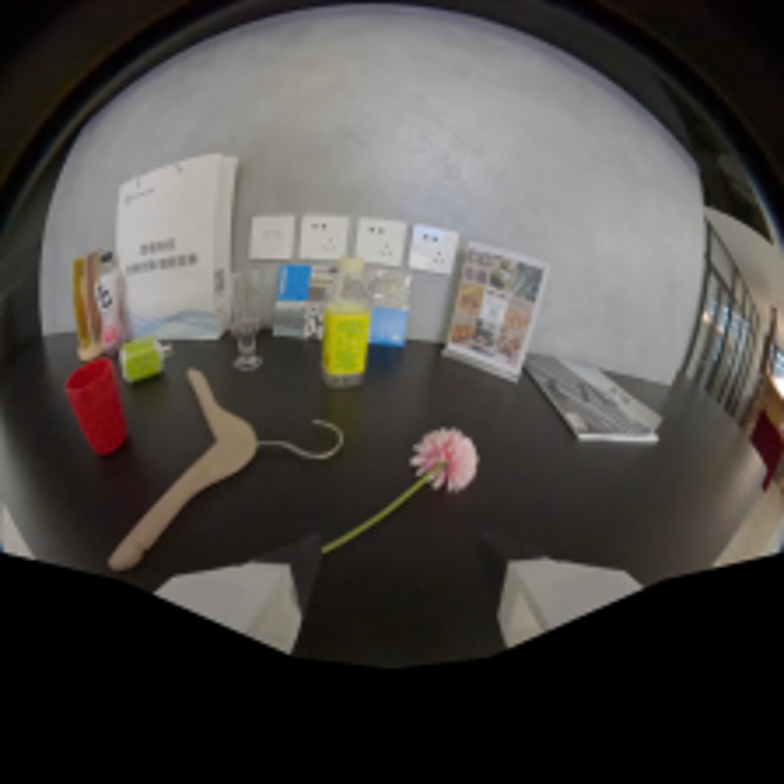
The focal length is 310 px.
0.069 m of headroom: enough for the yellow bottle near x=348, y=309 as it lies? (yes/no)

no

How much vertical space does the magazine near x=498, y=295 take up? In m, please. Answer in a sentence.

I'd say 0.198 m.

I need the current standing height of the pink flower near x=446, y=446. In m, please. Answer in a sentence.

I'd say 0.040 m.

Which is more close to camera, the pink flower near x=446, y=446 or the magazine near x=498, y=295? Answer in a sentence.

The pink flower sits closer.

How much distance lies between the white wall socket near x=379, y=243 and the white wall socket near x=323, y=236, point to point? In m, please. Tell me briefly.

Somewhere around 0.102 m.

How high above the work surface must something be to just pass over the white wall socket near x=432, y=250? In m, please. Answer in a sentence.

It reaches 0.222 m.

